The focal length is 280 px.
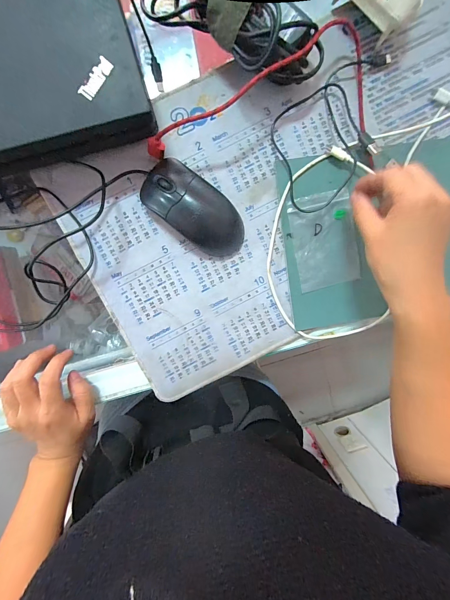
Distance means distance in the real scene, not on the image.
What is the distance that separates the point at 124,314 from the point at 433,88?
411mm

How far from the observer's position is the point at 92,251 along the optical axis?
0.958 feet

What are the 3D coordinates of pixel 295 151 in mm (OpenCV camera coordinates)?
(75, -158, 295)

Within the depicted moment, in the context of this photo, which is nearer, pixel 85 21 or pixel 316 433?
pixel 85 21

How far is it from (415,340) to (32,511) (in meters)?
0.40

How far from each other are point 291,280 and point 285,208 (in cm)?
7.8

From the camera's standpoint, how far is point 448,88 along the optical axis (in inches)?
11.72

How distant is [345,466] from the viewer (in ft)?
3.46

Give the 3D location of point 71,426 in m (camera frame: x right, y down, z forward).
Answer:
(-0.160, 0.132, 0.289)

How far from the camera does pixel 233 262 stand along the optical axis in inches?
12.12

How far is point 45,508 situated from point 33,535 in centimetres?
2.1

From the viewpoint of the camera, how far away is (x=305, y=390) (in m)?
1.37

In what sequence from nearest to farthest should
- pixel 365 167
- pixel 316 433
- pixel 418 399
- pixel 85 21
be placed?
pixel 85 21 < pixel 418 399 < pixel 365 167 < pixel 316 433

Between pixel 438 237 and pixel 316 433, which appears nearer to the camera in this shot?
pixel 438 237

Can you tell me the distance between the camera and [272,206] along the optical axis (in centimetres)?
30.2

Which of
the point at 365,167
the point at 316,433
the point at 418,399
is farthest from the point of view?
the point at 316,433

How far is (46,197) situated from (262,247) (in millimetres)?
229

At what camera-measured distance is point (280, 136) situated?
29.2 centimetres

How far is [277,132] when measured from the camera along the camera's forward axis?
0.29m

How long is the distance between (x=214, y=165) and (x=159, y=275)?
13.0 centimetres

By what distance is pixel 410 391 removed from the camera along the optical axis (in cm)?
25.4

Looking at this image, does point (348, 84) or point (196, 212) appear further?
point (348, 84)

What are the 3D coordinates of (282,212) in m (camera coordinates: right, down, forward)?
(0.063, -0.094, 0.300)
